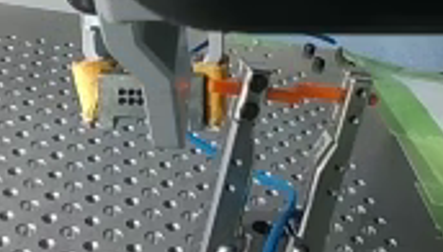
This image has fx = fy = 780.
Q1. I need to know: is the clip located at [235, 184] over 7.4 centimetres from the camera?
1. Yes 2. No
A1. 1. Yes

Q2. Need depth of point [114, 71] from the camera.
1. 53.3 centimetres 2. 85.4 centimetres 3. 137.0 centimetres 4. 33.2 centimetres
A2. 4. 33.2 centimetres

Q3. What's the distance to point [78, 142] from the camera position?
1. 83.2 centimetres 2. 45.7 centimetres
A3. 2. 45.7 centimetres

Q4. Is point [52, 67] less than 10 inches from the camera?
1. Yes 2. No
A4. 2. No

